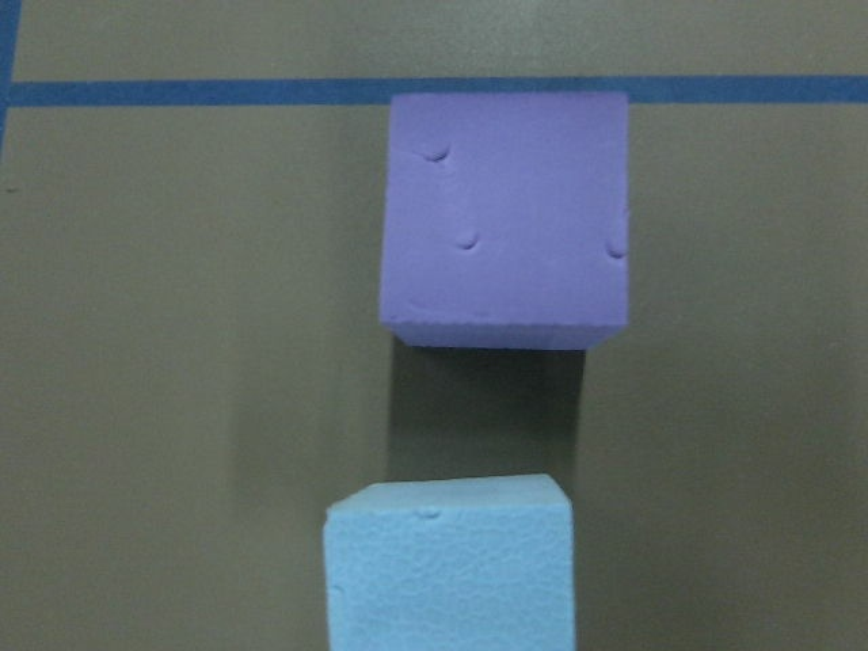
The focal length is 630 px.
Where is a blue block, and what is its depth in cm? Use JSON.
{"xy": [453, 563], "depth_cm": 13.6}
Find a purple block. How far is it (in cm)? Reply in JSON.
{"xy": [505, 243], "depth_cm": 15.5}
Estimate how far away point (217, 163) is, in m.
0.230
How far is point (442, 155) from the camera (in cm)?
16.0
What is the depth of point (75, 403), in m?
0.222
